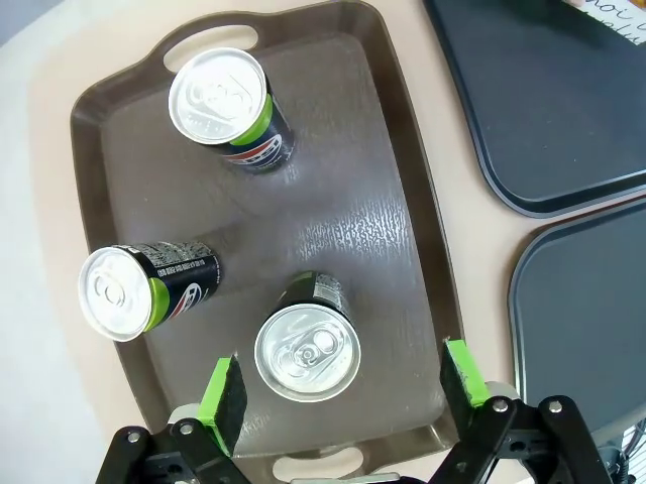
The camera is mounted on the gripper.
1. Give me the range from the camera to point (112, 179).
289 mm
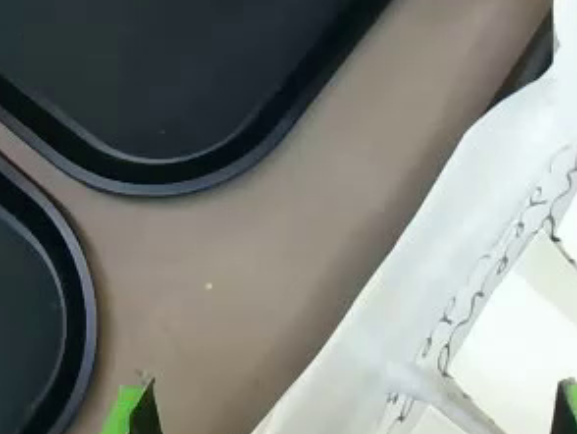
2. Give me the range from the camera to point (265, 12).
267 mm
